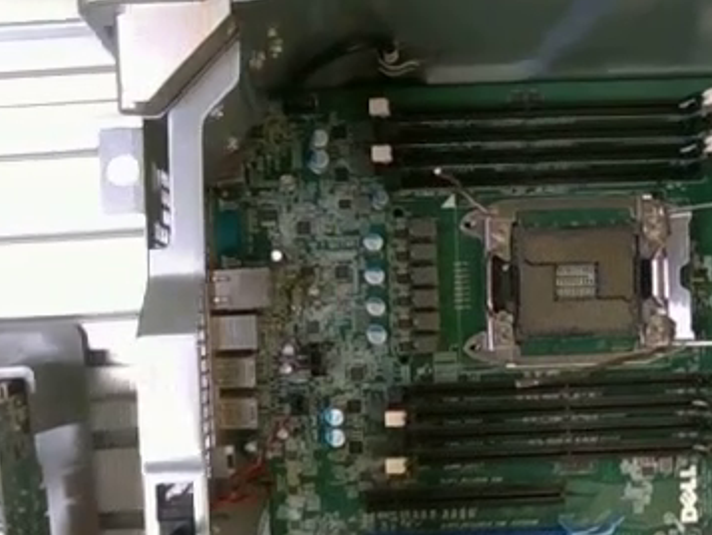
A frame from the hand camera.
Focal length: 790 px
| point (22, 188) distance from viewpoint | 38cm |
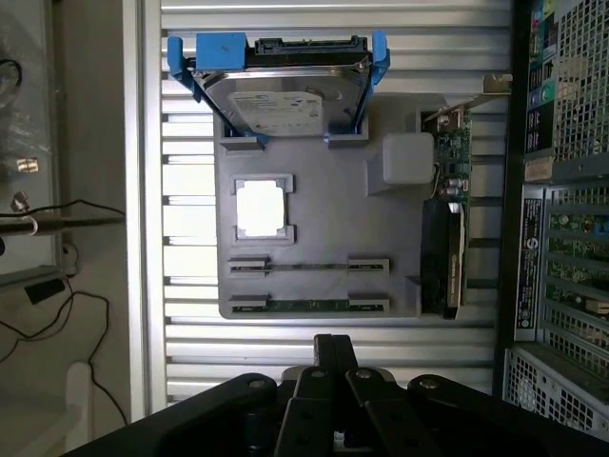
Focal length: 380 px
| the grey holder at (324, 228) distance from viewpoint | 35cm |
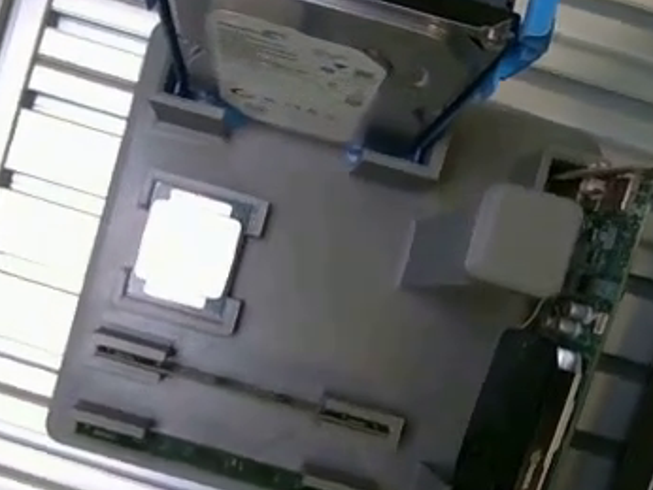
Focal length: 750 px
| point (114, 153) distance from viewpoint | 35cm |
